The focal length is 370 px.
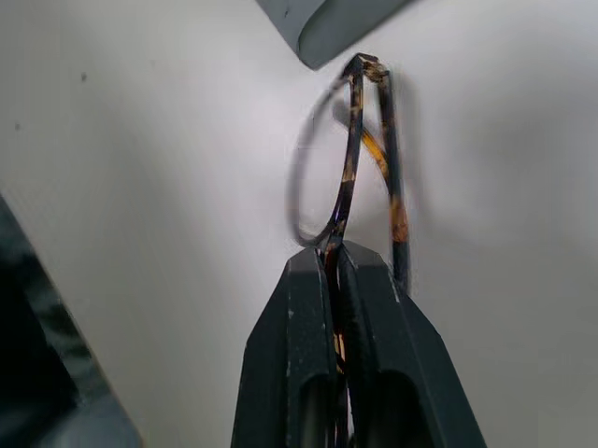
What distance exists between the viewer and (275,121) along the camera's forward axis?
0.475ft

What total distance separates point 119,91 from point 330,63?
94 mm

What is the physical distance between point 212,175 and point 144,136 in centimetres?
3.8

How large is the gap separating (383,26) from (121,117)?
4.54 inches

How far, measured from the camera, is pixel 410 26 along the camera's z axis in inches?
5.56

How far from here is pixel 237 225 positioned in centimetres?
13.8

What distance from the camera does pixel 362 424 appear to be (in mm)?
62

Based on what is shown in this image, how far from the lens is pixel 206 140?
14.9cm

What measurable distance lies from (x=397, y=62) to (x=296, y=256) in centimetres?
9.5

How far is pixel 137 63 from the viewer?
165 millimetres

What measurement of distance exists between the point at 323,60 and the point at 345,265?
9.8 cm

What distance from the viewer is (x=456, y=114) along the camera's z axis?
0.424 feet

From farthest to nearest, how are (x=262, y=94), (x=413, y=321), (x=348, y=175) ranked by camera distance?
(x=262, y=94)
(x=348, y=175)
(x=413, y=321)

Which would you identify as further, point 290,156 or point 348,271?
point 290,156

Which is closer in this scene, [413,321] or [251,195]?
[413,321]

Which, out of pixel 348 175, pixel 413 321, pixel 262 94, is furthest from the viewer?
pixel 262 94

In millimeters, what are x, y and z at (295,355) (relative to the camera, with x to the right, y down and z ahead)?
(0, 22, 61)

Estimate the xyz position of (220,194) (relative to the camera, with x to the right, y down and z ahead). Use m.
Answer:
(-0.028, -0.011, 0.142)

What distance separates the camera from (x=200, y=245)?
13.9cm

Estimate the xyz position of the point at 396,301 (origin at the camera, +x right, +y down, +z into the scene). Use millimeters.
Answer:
(19, 14, 69)

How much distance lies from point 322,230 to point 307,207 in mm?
10

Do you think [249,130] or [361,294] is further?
[249,130]

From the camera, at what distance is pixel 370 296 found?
70mm
